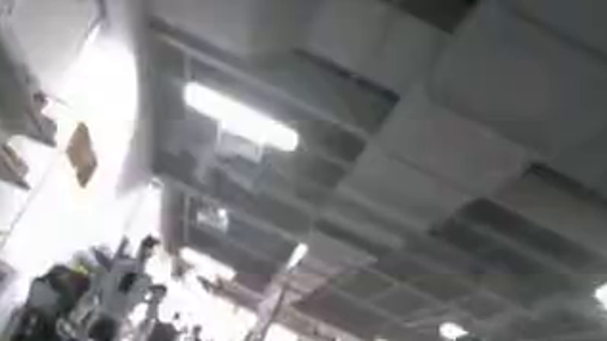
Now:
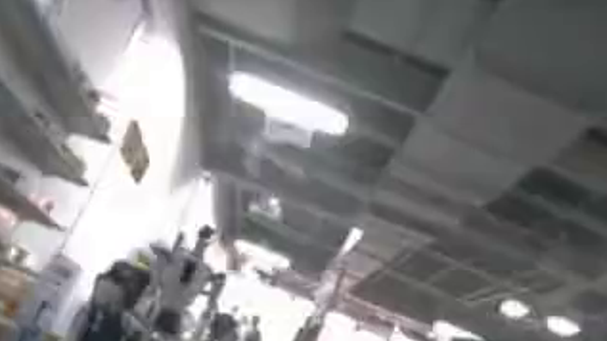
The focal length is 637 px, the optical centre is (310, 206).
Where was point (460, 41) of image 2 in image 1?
[413, 69]
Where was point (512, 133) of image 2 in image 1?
[458, 162]
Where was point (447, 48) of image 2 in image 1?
[399, 76]
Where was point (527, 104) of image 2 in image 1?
[473, 135]
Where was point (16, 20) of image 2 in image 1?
out of view
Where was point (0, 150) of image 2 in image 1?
out of view
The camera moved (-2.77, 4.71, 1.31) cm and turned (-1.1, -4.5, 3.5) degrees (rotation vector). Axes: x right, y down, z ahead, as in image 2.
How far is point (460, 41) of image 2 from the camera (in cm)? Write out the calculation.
Same point in image 1: (413, 69)
Lens distortion: small
With the camera's turn undone = (413, 69) rotated by (1.1, 4.5, -3.5) degrees = (456, 46)
Parallax in y = 46 − 41 = 5 px, too small to triangulate
Estimated depth ≈ 528.4 cm
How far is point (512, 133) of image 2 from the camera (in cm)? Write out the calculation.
Same point in image 1: (458, 162)
Lens distortion: small
With the camera's turn undone = (458, 162) rotated by (1.1, 4.5, -3.5) degrees = (509, 138)
Parallax in y = 138 − 133 = 5 px, too small to triangulate
Estimated depth ≈ 533.5 cm
